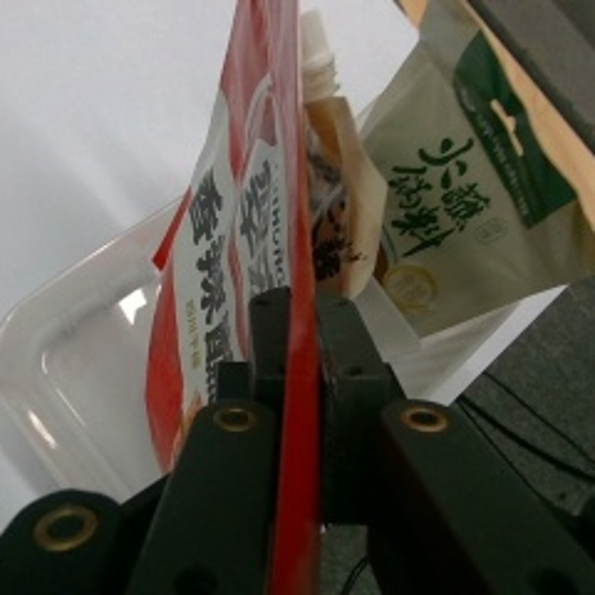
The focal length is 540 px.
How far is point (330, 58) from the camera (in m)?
0.177
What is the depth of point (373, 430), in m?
0.074
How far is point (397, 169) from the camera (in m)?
0.272
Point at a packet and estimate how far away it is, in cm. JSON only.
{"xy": [489, 241], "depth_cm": 25.1}
